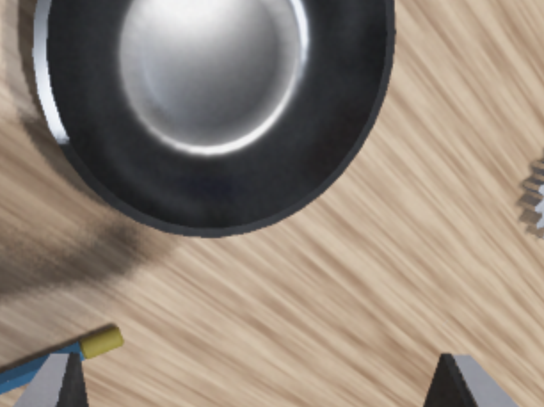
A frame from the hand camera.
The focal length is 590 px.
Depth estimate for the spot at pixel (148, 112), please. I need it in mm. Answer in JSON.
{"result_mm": 171}

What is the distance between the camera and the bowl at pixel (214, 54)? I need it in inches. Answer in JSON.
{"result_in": 7}

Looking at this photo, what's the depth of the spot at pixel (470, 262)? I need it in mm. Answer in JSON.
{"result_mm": 252}

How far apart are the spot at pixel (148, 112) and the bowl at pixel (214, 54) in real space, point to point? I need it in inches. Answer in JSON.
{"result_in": 1}

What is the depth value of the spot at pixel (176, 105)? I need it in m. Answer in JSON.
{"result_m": 0.17}

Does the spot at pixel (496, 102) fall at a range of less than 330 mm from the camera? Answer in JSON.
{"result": true}

